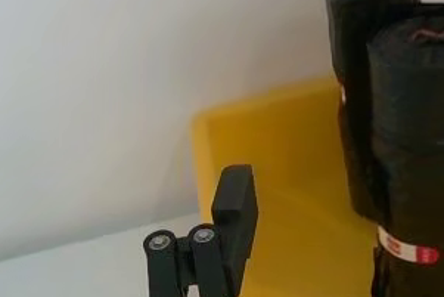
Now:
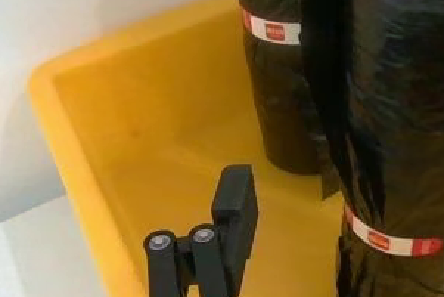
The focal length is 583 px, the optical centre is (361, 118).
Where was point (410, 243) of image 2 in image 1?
[414, 249]
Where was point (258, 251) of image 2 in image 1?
[326, 269]
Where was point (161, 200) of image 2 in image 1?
[265, 222]
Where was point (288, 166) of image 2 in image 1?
[363, 211]
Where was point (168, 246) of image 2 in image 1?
on the gripper
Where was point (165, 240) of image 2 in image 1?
on the gripper
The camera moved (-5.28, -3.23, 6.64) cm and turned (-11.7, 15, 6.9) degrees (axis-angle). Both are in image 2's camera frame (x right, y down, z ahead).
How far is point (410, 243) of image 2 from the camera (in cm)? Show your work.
Match in image 1: (414, 249)
Lens distortion: small
Without the rotation = (414, 249) rotated by (11.7, -15, -6.9) degrees = (269, 130)
Disparity in x = 269 - 410 = -141 px
Pixels from centre = 269 - 361 = -92 px
Depth = (focal length * move right - pixels from centre * move ahead) / disparity = (583 * (-5.28) - (-92) * 6.64) / (-141) = (-3078.24 - (-610.88)) / (-141) = -2467.36 / (-141) = 17.5 cm
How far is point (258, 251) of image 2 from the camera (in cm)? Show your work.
Match in image 1: (326, 269)
Lens distortion: small
Without the rotation = (326, 269) rotated by (11.7, -15, -6.9) degrees = (182, 163)
Disparity in y = 163 - 251 = -88 px
Pixels from centre = 163 - 118 = 45 px
Depth = (focal length * move down - pixels from centre * move ahead) / disparity = (583 * (-3.23) - 45 * 6.64) / (-88) = (-1883.09 - 298.8) / (-88) = -2181.89 / (-88) = 24.8 cm
